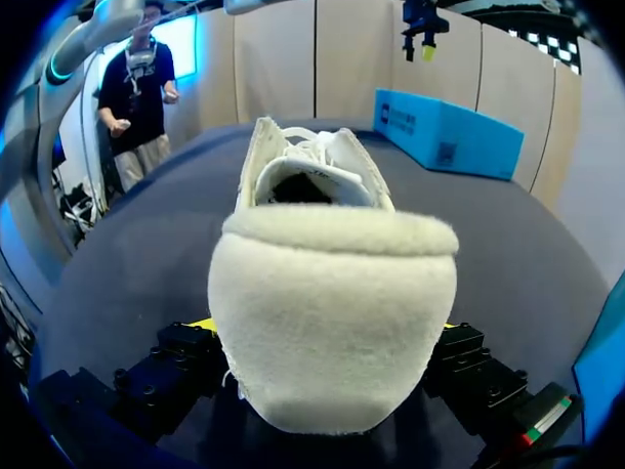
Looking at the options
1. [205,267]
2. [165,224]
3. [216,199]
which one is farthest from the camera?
[216,199]

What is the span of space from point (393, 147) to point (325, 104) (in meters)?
1.228

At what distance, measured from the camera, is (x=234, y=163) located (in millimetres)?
391

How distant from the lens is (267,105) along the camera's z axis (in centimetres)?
150.9

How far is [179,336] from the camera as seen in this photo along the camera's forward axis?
0.214ft

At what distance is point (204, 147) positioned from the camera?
520mm

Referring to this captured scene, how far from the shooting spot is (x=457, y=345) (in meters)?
0.058

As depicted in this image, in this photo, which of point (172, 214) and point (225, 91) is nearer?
point (172, 214)

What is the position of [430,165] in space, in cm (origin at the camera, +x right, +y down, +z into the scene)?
(22.8, -13.5, 35.9)

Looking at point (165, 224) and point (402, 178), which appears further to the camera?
point (402, 178)

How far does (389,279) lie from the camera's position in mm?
41

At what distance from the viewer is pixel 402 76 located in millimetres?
1327

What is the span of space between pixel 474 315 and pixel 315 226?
17.2 centimetres

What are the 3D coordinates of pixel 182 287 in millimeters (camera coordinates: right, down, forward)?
(-114, 46, 162)

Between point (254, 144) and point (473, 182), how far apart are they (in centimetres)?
42.6

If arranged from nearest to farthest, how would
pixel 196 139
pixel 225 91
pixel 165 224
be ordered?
1. pixel 165 224
2. pixel 196 139
3. pixel 225 91

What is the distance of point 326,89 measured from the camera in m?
1.343

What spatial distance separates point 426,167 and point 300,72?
141.9cm

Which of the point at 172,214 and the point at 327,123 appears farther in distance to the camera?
the point at 327,123

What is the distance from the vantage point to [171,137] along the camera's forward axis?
1672mm

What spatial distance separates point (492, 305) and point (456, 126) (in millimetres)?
335

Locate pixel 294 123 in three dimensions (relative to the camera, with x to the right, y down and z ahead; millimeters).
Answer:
(-69, -407, 716)

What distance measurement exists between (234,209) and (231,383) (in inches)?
7.94
